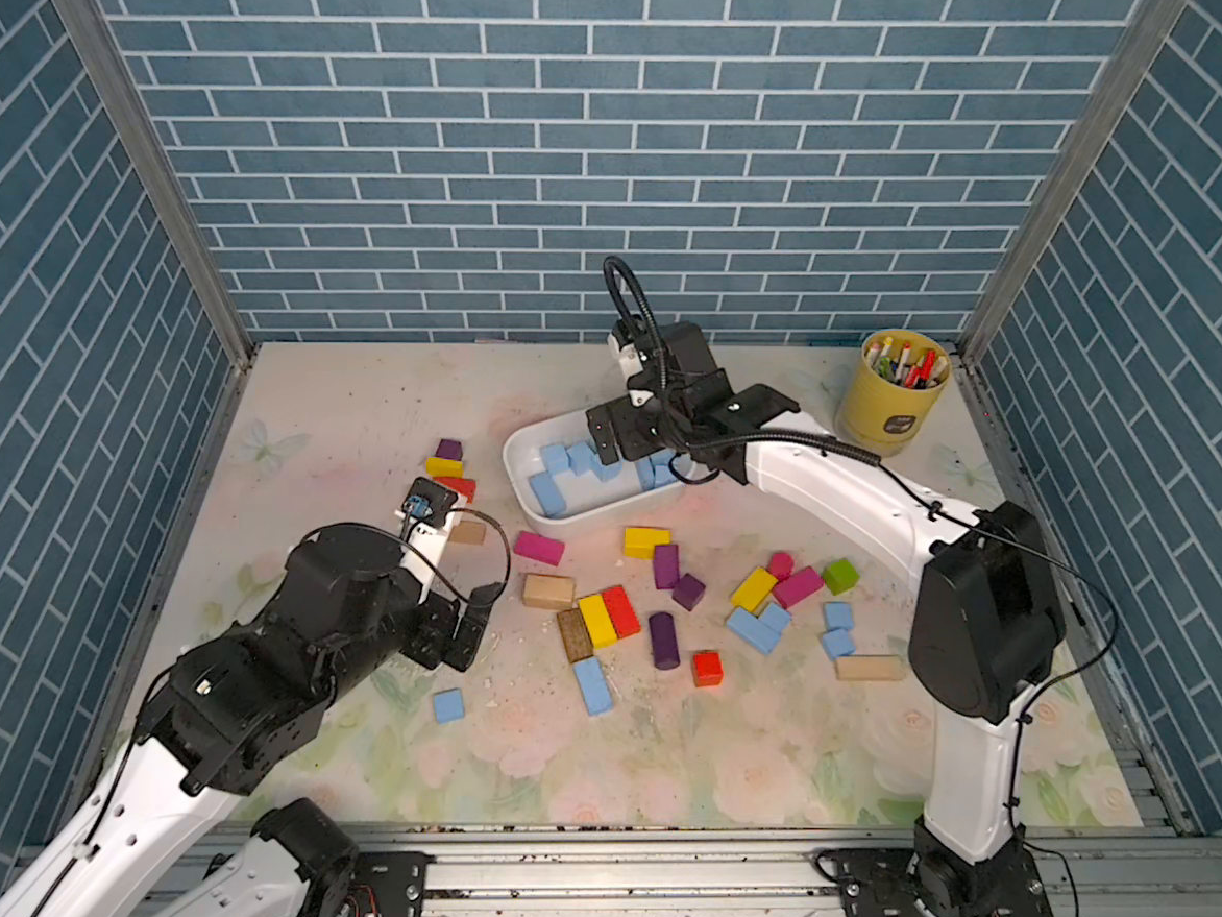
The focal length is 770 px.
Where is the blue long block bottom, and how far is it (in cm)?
(590, 676), 88.5 cm
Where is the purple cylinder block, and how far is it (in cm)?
(662, 630), 91.5 cm
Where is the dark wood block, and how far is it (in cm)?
(579, 646), 90.5 cm
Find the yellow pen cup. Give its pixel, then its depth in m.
(900, 376), 1.074 m
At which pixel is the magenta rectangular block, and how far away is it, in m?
(543, 549), 1.001 m
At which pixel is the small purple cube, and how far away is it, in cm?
(688, 589), 94.9 cm
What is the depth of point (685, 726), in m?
0.861
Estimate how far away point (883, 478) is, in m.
0.575
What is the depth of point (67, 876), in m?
0.416
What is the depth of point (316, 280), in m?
1.174
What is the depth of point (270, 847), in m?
0.642
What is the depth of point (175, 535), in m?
1.072
